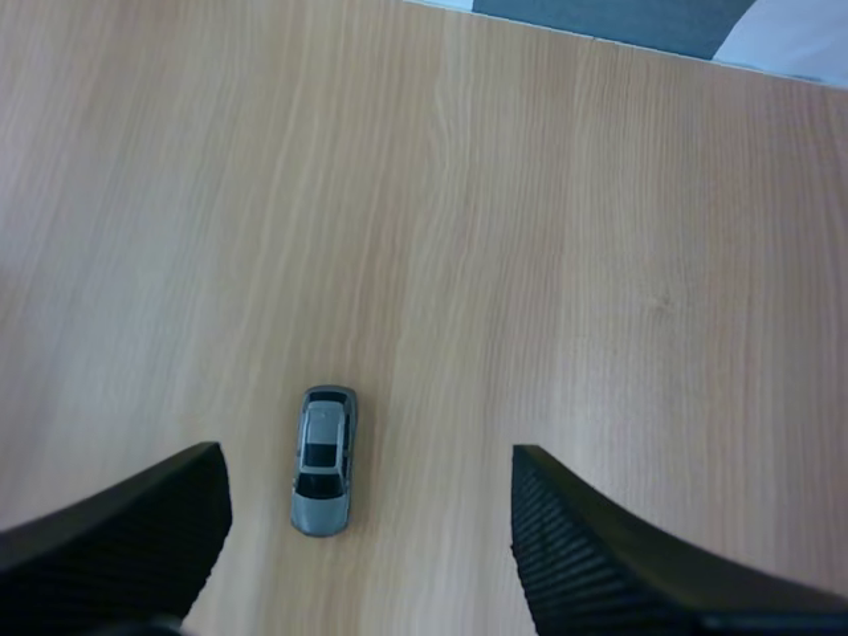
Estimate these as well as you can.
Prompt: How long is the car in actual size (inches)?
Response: 2.6 inches end to end.

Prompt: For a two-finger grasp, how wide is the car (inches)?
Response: Around 1.0 inches across.

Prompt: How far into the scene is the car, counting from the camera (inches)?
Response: It's 9.2 inches away.

